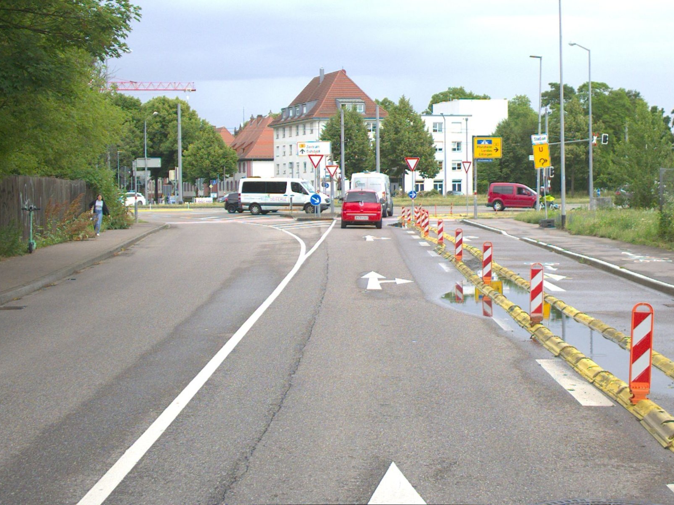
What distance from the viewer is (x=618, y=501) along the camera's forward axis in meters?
6.83

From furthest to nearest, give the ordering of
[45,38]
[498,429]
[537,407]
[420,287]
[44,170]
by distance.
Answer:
1. [44,170]
2. [45,38]
3. [420,287]
4. [537,407]
5. [498,429]

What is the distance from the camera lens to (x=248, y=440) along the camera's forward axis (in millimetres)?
8417

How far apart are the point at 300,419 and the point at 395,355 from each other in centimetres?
363

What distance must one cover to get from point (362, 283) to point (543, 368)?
9.96 metres

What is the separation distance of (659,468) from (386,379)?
144 inches

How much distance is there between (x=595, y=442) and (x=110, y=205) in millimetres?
44567

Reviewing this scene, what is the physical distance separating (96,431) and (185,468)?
1.38 metres

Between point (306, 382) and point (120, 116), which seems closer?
point (306, 382)

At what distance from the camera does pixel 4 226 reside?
34.8 meters

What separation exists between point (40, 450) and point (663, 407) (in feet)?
14.2

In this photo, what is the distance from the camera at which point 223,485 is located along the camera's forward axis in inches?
289

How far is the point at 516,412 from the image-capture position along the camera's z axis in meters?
9.69

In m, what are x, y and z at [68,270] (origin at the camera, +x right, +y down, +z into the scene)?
(-4.92, 0.33, 26.54)

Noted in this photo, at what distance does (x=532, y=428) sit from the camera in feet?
29.5

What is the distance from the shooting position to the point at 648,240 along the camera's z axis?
3356cm

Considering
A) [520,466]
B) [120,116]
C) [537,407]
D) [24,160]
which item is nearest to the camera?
[520,466]

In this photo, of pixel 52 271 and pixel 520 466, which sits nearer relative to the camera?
pixel 520 466

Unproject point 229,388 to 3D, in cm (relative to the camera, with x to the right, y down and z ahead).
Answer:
(-79, 100, 1067)

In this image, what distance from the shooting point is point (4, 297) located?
66.2 feet

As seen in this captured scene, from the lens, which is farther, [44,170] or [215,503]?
[44,170]

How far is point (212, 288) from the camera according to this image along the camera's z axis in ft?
69.7

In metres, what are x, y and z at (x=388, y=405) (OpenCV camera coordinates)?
(0.35, 1.04, 9.88)
